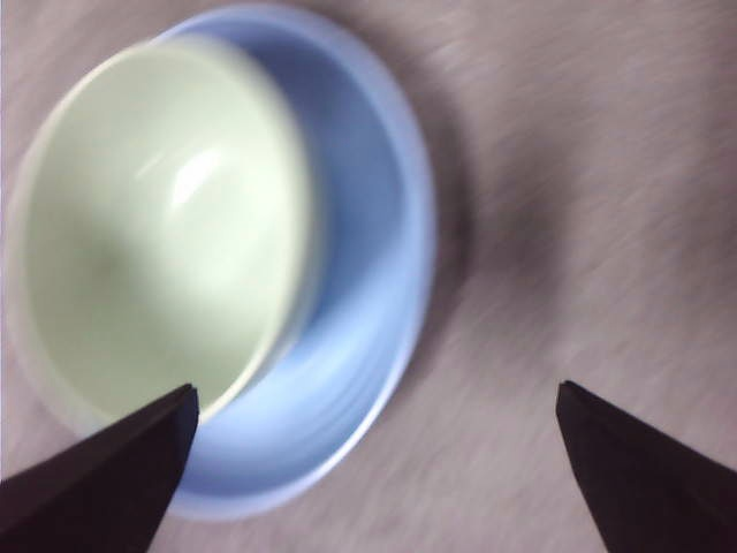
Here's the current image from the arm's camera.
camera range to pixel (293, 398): 22.5 centimetres
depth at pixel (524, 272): 19.1 centimetres
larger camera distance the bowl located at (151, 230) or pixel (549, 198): the bowl located at (151, 230)
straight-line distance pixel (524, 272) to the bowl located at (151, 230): 16.9 centimetres
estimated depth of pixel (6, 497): 7.6 centimetres
